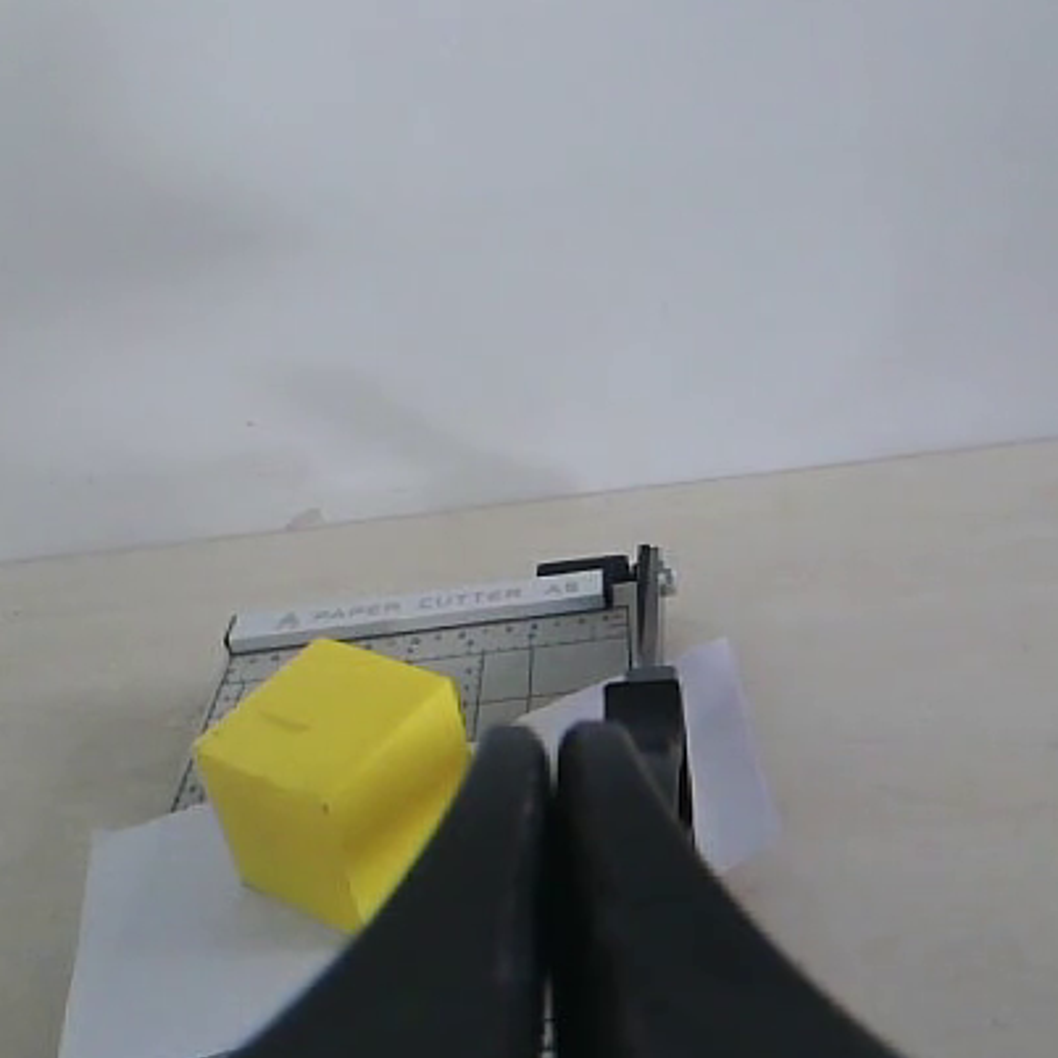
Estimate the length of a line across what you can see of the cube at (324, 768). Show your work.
True span ≈ 8.4 cm
Opposite edges: (264, 890), (380, 657)
Span in the image = √((380 - 264)² + (890 - 657)²) = 260 px
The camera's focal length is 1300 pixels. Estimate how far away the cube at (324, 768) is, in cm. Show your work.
Depth = focal length × true span / span in the image = 1300 × 8.4 / 260 = 42.0 cm
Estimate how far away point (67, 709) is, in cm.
60.8
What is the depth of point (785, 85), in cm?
57.6
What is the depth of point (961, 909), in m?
0.43
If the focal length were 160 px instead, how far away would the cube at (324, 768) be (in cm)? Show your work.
Depth = focal length × true span / span in the image = 160 × 8.4 / 260 = 5.2 cm
